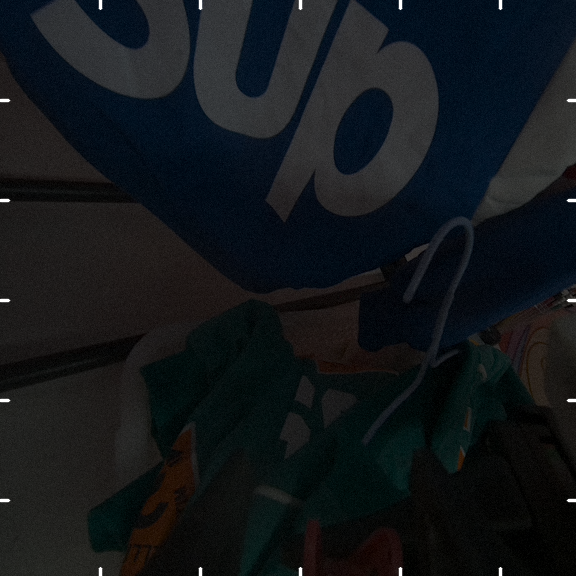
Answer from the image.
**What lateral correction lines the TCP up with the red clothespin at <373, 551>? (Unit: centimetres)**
right by 1.4 cm

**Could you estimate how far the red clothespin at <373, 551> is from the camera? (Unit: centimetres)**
roughly 10.1 cm

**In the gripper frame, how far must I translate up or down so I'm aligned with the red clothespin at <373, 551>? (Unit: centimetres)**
down by 2.8 cm

